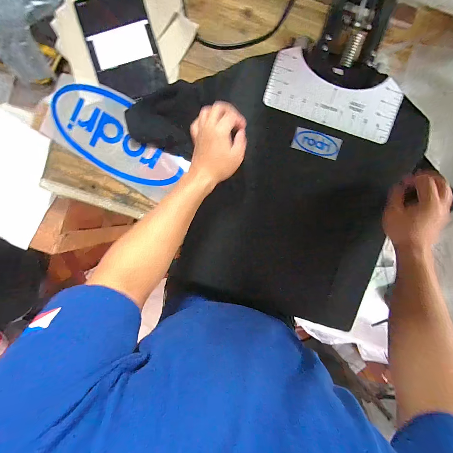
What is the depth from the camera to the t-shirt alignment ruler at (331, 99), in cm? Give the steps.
Edge pixels: (270, 72), (397, 113)
True size parallel to the image plane ≈ 26.0 cm
Size in the image = sqrt((397 - 270)^2 + (113 - 72)^2) = 133 px
Focal length ≈ 230 px
Depth = focal length * true size / size in the image = 230 * 26.0 / 133 = 45.0 cm
